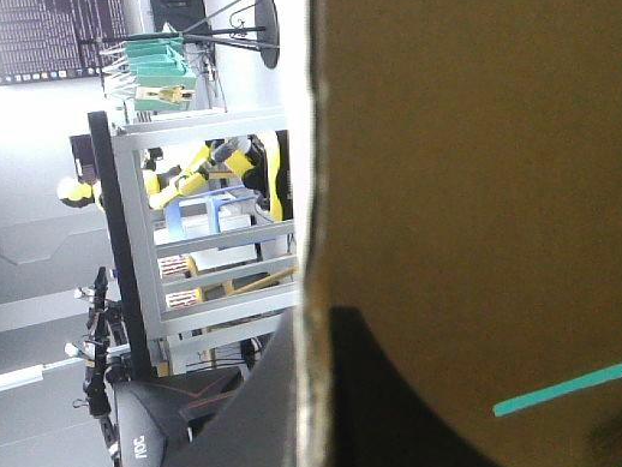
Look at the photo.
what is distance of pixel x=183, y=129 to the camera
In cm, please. Pixel x=183, y=129 sits about 146.9 cm away.
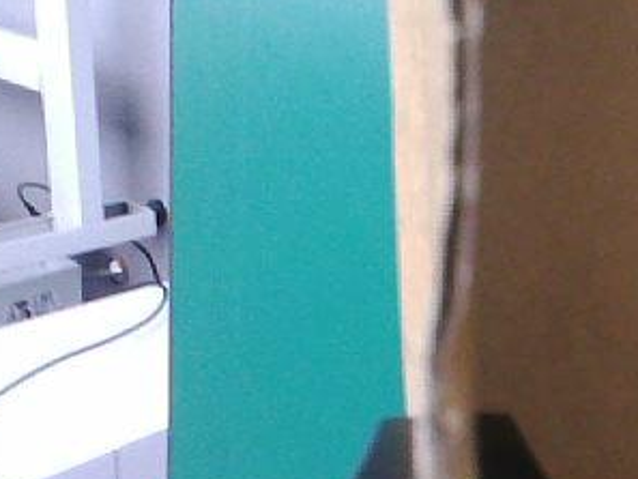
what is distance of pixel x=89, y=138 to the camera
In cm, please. Pixel x=89, y=138 sits about 147.4 cm away.
